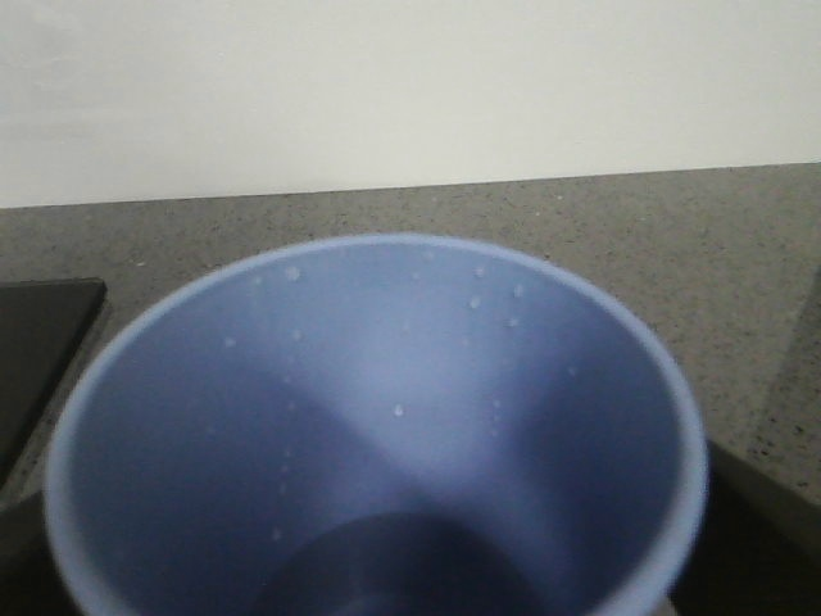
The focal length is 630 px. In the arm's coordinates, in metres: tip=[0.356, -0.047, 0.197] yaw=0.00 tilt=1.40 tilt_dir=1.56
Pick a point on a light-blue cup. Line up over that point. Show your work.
Light-blue cup: pixel (372, 424)
Where the gripper would land: (420, 507)
Gap right in the image: about -0.009 m
Gap up in the image: about 0.005 m
Image right, in the arm's axes = (cos(yaw), sin(yaw)) = (cos(0.00), sin(0.00)) = (1.000, 0.000)
Image up, in the arm's axes = (-sin(yaw), cos(yaw)) = (0.000, 1.000)
Move = gap right * image right + gap up * image up = -0.009 * (1.000, 0.000) + 0.005 * (0.000, 1.000) = (-0.009, 0.005) m
Goal = tip + move = (0.356, -0.047) + (-0.009, 0.005) = (0.347, -0.042) m
Distance to move = sqrt((-0.009)^2 + 0.005^2) = 0.010 m
Already lined up (within 0.02 m)? 0.010 < 0.02, so yes
